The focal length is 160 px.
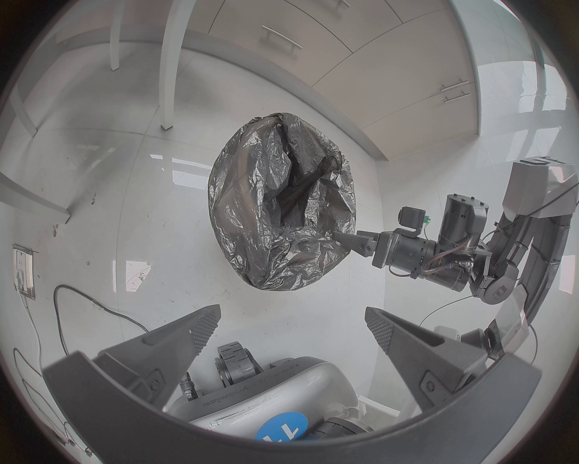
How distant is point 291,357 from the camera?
1.450 feet

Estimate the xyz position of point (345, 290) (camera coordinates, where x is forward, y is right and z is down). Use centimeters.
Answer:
(64.5, 25.2, 25.7)

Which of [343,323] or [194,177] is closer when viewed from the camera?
[194,177]

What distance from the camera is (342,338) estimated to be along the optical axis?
60.6 cm

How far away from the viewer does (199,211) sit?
35.0 centimetres

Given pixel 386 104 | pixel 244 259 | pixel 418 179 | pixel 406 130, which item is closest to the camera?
pixel 244 259

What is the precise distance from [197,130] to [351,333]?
1008 mm

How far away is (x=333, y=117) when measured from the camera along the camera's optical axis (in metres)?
0.728

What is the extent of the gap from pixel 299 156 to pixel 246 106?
0.417 metres

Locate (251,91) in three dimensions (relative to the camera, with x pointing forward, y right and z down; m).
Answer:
(0.464, -0.146, -0.543)

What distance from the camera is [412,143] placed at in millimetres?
736

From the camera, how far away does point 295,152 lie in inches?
9.35

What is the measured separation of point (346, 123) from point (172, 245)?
999mm

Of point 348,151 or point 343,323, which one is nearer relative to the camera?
point 343,323

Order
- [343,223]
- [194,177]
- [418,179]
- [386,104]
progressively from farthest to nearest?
[418,179] → [386,104] → [194,177] → [343,223]

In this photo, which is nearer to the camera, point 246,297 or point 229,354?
point 229,354

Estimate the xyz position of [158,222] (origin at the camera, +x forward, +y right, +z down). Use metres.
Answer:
(0.291, -0.297, -0.023)

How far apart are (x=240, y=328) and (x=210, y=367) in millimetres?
139

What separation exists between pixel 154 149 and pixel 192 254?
28.7 centimetres

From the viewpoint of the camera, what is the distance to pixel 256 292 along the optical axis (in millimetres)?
413

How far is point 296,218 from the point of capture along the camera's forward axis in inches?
12.79

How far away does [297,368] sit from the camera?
0.216m

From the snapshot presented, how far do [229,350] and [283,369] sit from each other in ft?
0.464
